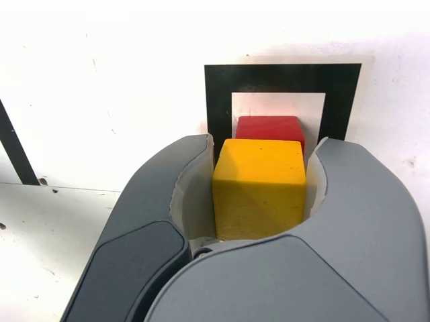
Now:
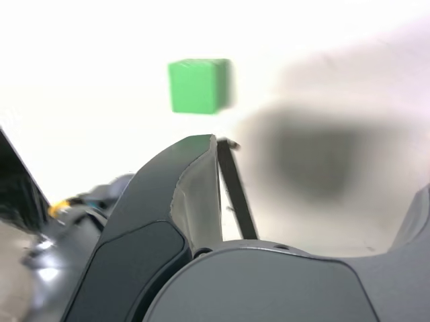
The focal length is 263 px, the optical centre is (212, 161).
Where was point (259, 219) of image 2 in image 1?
[27, 142]
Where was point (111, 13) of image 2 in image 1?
out of view
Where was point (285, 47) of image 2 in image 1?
out of view
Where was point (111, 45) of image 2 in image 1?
out of view
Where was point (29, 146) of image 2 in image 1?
out of view
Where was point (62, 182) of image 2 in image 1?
out of view
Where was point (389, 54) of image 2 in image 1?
out of view
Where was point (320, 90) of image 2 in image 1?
out of view
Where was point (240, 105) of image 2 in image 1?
out of view
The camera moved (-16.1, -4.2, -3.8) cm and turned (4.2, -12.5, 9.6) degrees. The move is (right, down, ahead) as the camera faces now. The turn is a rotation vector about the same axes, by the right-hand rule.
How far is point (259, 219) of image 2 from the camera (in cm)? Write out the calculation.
In image 1: (27, 142)
Lens distortion: small
Corrected for the turn = (27, 142) rotated by (-4.2, 12.5, -9.6) degrees = (103, 185)
Disparity in x = 103 - 259 = -156 px
Pixels from centre = 103 - 212 = -109 px
Depth = (focal length · move right - pixels from centre · move ahead) / disparity = (263 · (-16.1) - (-109) · (-3.8)) / (-156) = (-4234.3 - 414.2) / (-156) = -4648.5 / (-156) = 29.8 cm
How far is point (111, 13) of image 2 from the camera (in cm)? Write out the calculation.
In image 1: out of view, so can't triangulate
Estimated depth ≈ 23.2 cm
